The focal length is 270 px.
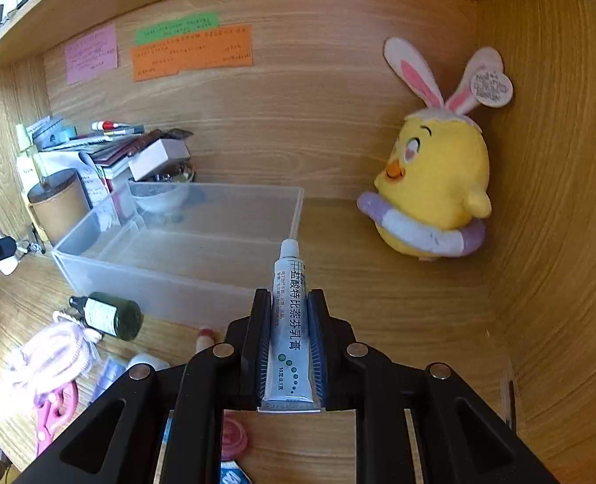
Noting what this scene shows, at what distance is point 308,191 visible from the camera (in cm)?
42.9

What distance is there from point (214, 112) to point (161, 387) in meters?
0.392

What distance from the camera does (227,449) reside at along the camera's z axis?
0.462ft

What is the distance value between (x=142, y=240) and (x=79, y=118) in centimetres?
32.1

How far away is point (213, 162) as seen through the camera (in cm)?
41.2

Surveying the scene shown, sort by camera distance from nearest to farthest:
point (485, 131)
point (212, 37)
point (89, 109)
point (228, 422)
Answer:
point (228, 422), point (485, 131), point (212, 37), point (89, 109)

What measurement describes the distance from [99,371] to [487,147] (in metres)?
0.491

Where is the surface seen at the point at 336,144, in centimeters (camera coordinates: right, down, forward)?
(5.7, -14.2, 37.8)

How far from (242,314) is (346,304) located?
0.112 m

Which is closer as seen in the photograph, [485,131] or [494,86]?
[494,86]

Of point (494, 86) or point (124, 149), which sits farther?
point (124, 149)

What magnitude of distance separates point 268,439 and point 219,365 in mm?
149

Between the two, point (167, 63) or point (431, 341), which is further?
point (167, 63)

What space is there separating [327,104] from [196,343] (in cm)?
33.6

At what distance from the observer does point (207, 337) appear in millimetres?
218

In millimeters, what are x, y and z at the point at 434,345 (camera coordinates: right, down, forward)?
(132, 100, 226)

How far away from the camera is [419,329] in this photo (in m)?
0.242

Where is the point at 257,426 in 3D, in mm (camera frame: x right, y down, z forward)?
(-29, 142, 172)

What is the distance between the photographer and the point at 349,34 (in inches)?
10.82

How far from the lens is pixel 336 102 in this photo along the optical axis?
0.338 meters

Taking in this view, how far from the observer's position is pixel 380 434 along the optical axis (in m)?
0.045

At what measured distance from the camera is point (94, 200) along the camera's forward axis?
0.343m

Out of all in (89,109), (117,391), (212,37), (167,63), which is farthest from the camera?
(89,109)
